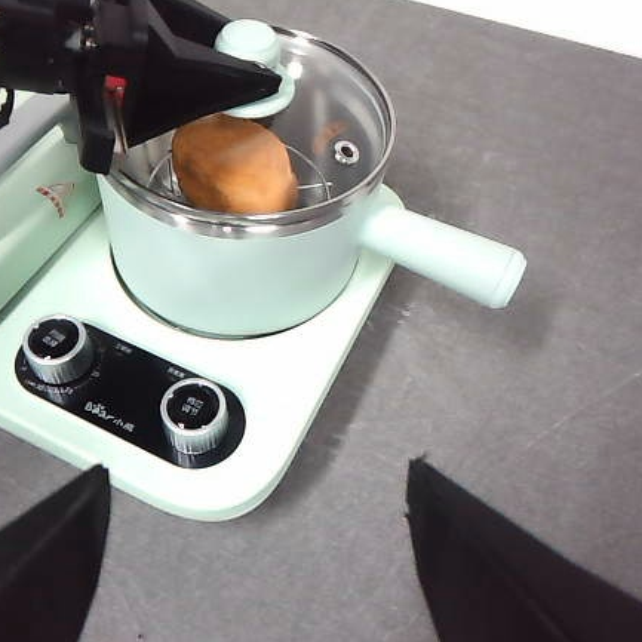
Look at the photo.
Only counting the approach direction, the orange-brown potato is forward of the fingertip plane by twenty-four centimetres.
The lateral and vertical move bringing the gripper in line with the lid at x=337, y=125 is five centimetres right and four centimetres up.
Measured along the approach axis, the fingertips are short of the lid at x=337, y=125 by twenty-nine centimetres.
